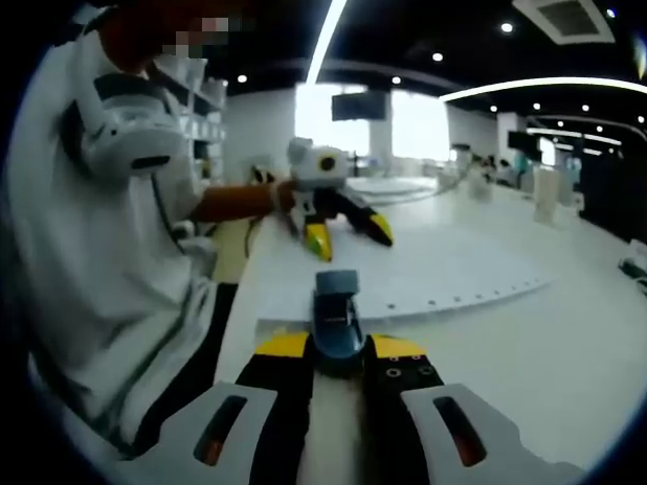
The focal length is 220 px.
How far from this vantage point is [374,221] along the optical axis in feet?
0.92

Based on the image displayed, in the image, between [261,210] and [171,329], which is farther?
[261,210]

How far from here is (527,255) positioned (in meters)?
0.21

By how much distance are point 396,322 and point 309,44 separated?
421.3 cm

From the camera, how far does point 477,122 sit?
4.24 metres

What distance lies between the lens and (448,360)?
0.347ft

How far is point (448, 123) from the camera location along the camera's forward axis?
14.059 ft

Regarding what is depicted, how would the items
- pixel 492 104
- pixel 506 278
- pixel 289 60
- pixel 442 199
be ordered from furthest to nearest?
pixel 492 104
pixel 289 60
pixel 442 199
pixel 506 278

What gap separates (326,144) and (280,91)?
4772 millimetres

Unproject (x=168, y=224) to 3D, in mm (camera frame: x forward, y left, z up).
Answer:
(370, 316, 33)

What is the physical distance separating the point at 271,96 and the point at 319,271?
4912 millimetres

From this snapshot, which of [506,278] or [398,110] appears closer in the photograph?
[506,278]

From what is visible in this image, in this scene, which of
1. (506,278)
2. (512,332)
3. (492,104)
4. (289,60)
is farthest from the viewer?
(492,104)

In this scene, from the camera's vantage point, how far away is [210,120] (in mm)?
2631

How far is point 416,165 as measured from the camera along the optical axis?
4361 millimetres

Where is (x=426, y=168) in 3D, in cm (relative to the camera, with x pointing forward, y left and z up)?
(429.4, -224.0, 160.5)

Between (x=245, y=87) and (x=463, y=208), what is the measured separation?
5024mm

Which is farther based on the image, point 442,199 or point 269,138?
point 269,138

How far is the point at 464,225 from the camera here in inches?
13.27

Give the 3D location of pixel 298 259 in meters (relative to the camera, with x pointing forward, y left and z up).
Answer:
(0.252, 0.028, -0.020)

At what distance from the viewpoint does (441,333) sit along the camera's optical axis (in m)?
0.13

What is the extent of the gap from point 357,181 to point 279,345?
895mm

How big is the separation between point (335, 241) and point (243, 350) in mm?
196
